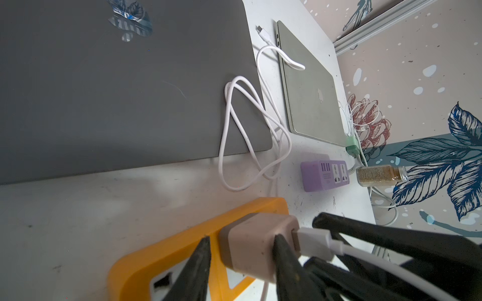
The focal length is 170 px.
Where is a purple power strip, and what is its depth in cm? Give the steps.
Location: (323, 173)
Edge pixels: (323, 160), (327, 189)
Size in the image = √((327 − 323)² + (189 − 160)²) = 29 px
Actual size ≈ 4.6 cm
Depth = focal length × actual size ÷ size in the image = 170 × 4.6 ÷ 29 = 27.0 cm
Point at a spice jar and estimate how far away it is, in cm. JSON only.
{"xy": [382, 174], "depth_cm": 49.7}
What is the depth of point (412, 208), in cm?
58.8
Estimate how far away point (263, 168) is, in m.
0.21
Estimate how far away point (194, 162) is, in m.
0.15
